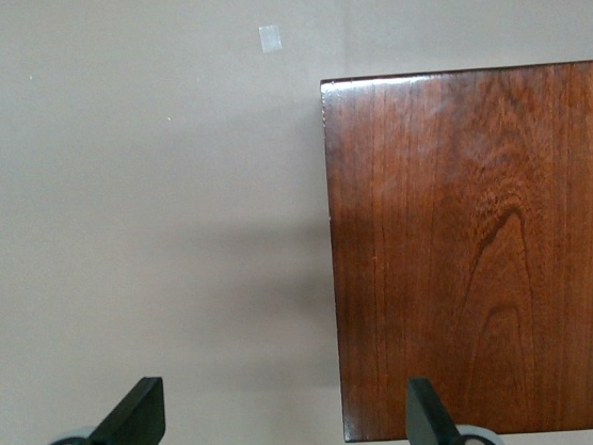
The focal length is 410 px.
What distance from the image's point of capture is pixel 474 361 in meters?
0.378

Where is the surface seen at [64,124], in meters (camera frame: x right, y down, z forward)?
(-0.311, -0.131, 0.564)

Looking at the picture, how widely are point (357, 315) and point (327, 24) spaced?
1.184ft

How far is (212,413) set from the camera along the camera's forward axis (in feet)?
2.140

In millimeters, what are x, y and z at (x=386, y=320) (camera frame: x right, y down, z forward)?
(82, 90, 373)

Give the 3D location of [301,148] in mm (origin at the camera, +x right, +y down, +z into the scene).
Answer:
(7, -97, 552)

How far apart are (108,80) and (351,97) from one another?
1.214 ft

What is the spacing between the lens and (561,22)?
19.61 inches

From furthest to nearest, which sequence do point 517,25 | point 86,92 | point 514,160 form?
point 86,92, point 517,25, point 514,160

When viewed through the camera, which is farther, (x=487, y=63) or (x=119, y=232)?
(x=119, y=232)

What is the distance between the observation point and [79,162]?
1.886 feet

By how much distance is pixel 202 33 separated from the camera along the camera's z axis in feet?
1.729

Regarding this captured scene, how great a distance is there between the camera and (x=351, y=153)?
34.1 cm

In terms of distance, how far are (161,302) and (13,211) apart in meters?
0.243

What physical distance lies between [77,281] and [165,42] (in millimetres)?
361

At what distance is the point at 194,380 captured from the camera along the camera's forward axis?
2.103ft

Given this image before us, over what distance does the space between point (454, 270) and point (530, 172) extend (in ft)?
0.339

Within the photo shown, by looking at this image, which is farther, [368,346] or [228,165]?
[228,165]

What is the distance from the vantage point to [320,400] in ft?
2.088

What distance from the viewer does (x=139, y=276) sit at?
0.608 meters

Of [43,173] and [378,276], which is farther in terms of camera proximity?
[43,173]

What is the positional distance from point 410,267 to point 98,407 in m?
0.574

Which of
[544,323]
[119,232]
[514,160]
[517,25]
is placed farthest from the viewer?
[119,232]
